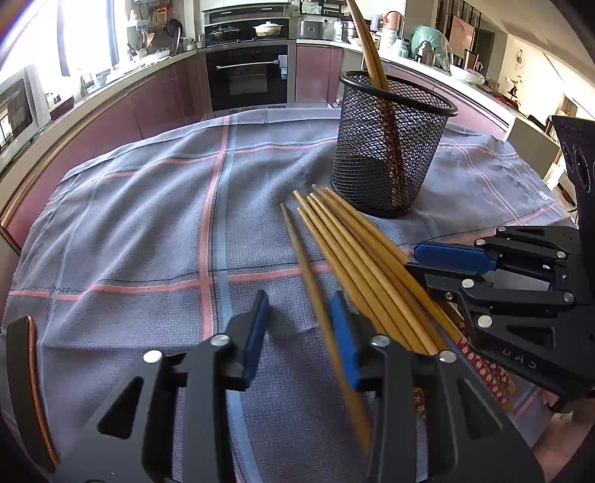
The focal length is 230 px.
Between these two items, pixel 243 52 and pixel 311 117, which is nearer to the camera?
pixel 311 117

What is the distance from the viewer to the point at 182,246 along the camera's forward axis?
0.145 meters

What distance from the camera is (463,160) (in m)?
0.251

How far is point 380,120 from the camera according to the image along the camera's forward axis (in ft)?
0.399

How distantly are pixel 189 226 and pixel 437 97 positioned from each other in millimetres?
222

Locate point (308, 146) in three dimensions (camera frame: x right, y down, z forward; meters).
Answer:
(0.010, -0.101, 0.233)

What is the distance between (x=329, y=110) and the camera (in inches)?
11.64

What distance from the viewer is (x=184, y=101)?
4.360 ft

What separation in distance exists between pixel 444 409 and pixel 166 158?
0.289m

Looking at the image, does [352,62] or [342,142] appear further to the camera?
[352,62]

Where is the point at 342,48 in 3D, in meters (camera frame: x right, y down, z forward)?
(0.371, -1.645, 1.426)

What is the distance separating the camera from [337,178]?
18.2cm

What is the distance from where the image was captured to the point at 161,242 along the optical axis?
14.5 cm

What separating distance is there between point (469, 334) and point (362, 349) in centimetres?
5.6

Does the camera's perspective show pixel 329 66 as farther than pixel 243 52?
Yes

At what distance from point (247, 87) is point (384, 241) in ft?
7.506

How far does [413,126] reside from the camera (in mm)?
116
